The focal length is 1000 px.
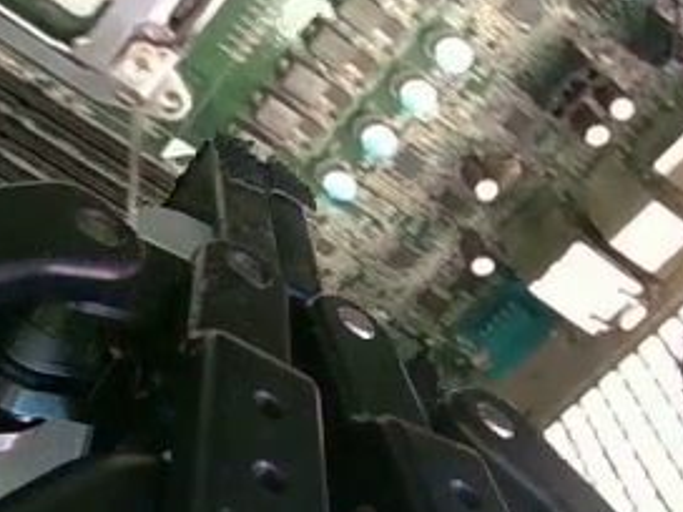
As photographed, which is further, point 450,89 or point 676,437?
point 450,89

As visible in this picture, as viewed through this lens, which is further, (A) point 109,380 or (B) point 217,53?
(B) point 217,53

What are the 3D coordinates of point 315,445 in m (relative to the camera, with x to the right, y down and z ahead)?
(-0.003, 0.017, 0.090)

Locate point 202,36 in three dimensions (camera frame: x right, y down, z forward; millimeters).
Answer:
(-33, -51, 231)

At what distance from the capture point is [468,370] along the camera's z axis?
0.941ft

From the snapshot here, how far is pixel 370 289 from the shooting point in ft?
0.897

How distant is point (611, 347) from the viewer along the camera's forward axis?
0.829ft

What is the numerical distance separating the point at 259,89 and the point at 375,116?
29 mm

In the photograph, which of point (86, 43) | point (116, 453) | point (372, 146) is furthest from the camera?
point (372, 146)

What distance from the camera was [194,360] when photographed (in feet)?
0.310

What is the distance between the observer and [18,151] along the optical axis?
23.8cm

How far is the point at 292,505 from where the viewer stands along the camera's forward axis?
8.0 cm

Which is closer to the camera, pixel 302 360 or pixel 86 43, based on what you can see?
pixel 302 360

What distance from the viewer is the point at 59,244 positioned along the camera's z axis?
0.101 m

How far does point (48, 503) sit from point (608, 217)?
0.634 feet

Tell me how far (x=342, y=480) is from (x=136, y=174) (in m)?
0.153

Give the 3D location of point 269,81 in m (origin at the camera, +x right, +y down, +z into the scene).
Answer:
(-0.017, -0.042, 0.239)

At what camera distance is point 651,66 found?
249 mm

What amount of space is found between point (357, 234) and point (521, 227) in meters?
0.041

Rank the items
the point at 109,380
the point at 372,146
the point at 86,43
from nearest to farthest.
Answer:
the point at 109,380, the point at 86,43, the point at 372,146

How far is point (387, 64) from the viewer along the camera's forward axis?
0.241 meters

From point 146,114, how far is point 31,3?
0.038 m

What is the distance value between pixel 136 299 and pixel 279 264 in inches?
1.08
